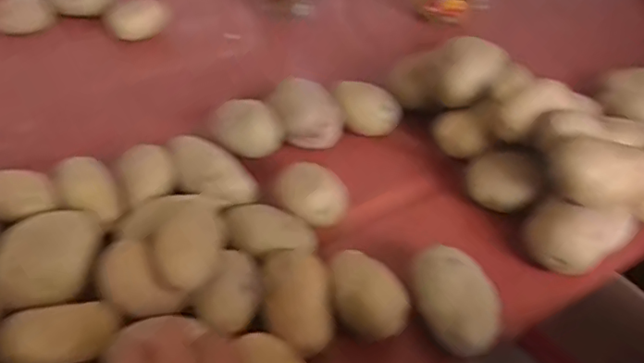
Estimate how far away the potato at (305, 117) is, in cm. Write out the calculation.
Endpoints: (267, 102), (337, 102)
Real span ~ 6.7 cm
Apparent span = 337 - 267 = 70 px
Focal length ~ 590 px
Distance from the camera = focal length * real span / apparent span = 590 * 6.7 / 70 = 56.5 cm
